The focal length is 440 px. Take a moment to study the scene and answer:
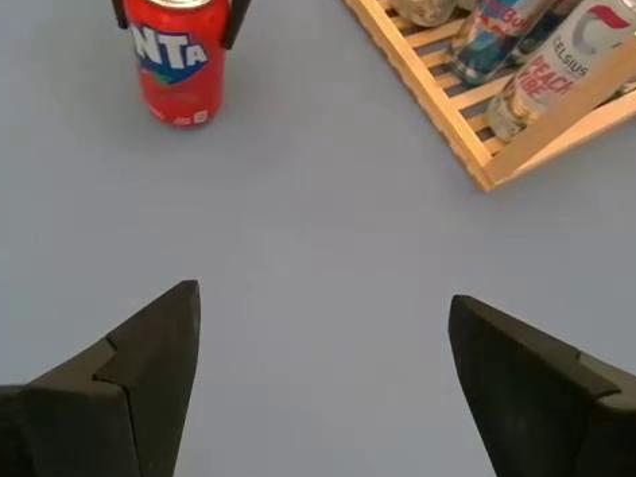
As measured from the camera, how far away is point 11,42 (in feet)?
1.143

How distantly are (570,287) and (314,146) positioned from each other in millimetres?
250

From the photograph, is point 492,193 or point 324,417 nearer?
point 324,417

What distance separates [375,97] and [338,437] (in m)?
0.294

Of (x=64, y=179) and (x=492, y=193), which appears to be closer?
(x=64, y=179)

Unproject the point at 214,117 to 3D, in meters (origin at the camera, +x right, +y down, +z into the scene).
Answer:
(-0.087, -0.101, 0.367)

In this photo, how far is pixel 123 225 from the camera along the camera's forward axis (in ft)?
1.032

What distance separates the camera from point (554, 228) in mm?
407

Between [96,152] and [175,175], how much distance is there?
63mm

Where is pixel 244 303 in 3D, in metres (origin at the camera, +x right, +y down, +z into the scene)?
(-0.053, 0.047, 0.314)

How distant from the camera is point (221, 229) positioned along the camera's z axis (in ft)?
1.087

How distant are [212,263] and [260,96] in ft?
0.525

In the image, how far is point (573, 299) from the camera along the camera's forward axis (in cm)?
38.2

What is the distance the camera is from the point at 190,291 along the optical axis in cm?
9.5

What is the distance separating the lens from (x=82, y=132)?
334mm

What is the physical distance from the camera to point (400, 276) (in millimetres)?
352

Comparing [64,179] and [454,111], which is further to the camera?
[454,111]

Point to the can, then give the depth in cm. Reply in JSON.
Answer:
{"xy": [178, 64], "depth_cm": 29.1}
